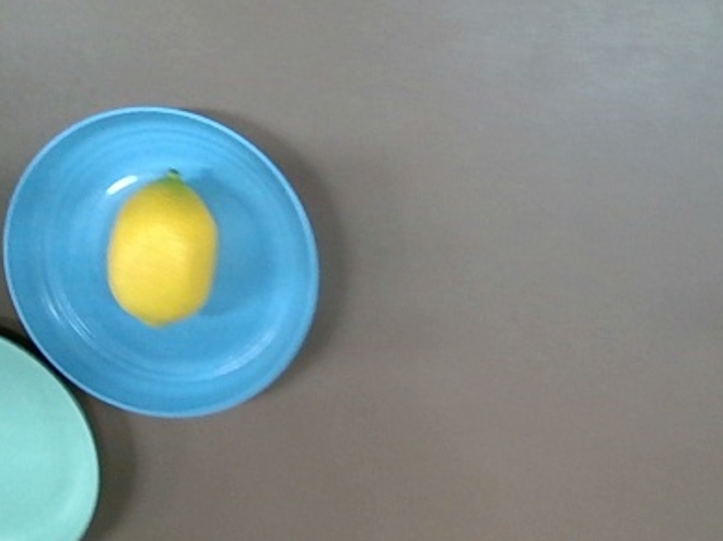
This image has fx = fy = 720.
Q: If the hand sits mid-frame, which side of it, right or left, has less room to spare because of the lemon?
1) left
2) right
A: 1
Q: Placing a thin print of this photo face down on a lightbox and looking down through the paper, which side would the lemon appear on: right or left?
1) left
2) right
A: 2
